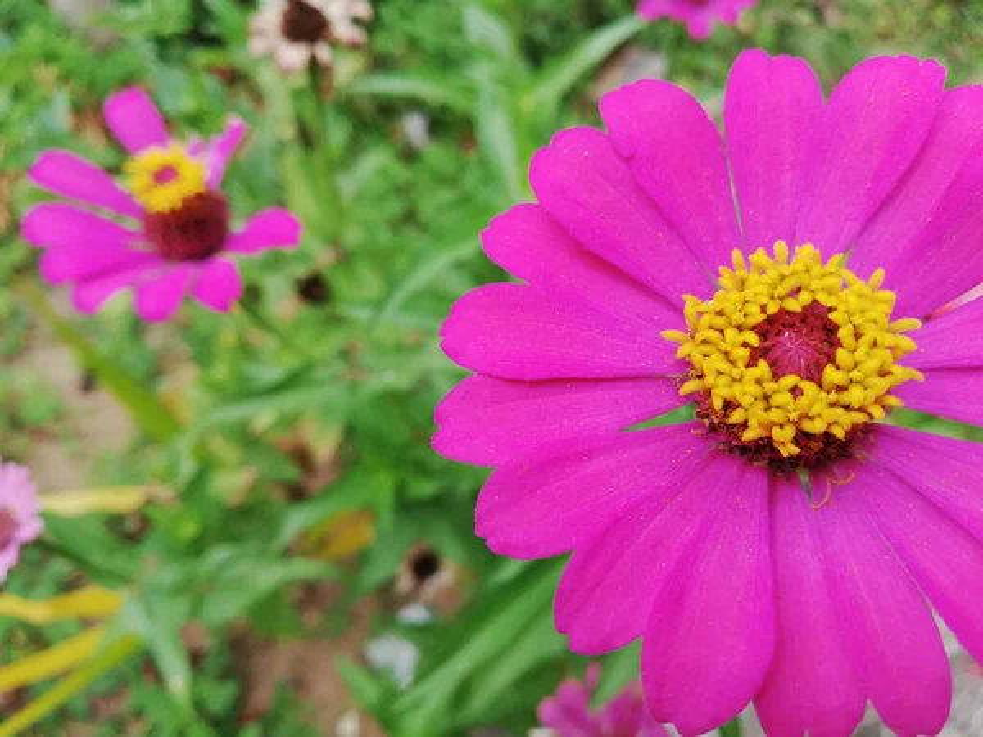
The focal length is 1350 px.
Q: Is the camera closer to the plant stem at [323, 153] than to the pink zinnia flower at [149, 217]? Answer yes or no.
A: no
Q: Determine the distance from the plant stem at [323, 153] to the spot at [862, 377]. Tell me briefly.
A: Straight-line distance, the plant stem at [323, 153] to the spot at [862, 377]: 171 mm.
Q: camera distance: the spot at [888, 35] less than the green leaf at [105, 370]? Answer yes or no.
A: no
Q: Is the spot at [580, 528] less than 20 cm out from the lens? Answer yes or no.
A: yes
